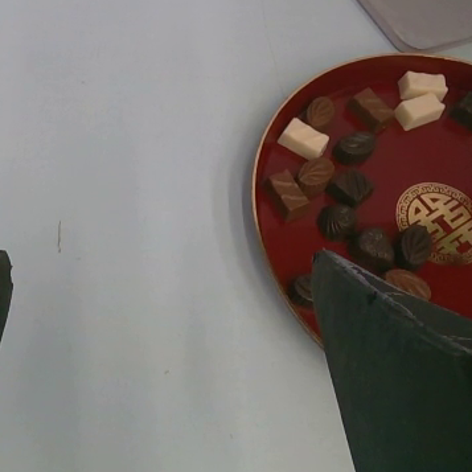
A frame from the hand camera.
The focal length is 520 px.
Question: If the robot kept only the left half of the image, would the part of the red plate at [466, 180] still be visible?
A) no B) yes
Answer: A) no

Question: If the left half of the photo were blacked out, could you still see the white cube at [415, 83]?
A) no B) yes
Answer: B) yes

Question: Would the dark chocolate at [351, 187] be right of centre in a horizontally flipped copy of this image?
A) no B) yes
Answer: A) no

Question: Reading the photo row by row from the bottom, which of the dark chocolate at [351, 187] or the white cube at [415, 83] would you reach first?
A) the white cube B) the dark chocolate
Answer: B) the dark chocolate

